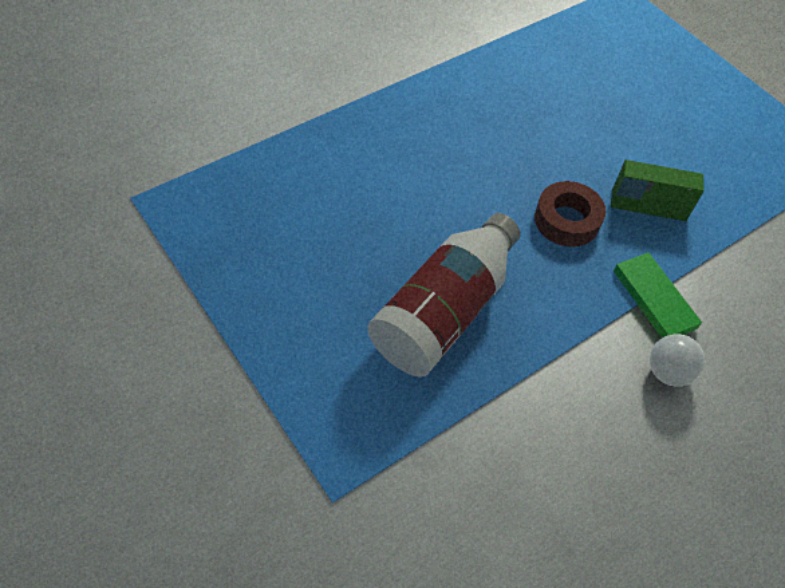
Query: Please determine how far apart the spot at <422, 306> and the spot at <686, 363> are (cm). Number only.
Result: 20.0
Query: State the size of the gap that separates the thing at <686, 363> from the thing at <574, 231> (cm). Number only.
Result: 11.2
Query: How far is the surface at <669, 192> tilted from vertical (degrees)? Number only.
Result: 1
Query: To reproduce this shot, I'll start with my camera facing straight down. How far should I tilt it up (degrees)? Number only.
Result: 34
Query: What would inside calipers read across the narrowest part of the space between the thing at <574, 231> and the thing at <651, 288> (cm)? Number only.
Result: 3.4
